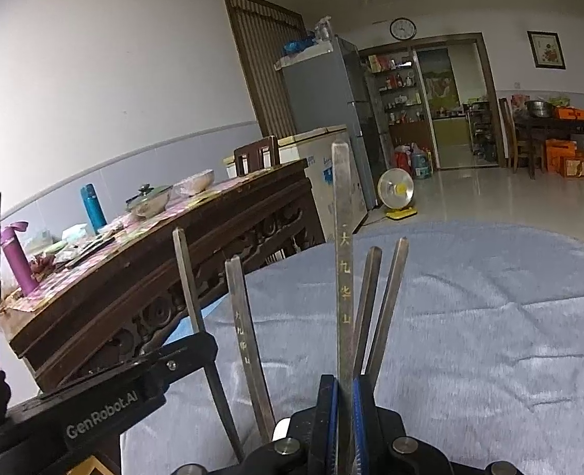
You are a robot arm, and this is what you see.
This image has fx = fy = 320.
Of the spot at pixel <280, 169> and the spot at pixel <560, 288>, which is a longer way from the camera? spot at pixel <280, 169>
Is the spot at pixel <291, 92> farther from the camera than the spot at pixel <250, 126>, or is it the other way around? spot at pixel <291, 92>
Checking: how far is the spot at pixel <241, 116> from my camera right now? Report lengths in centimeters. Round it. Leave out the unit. 248
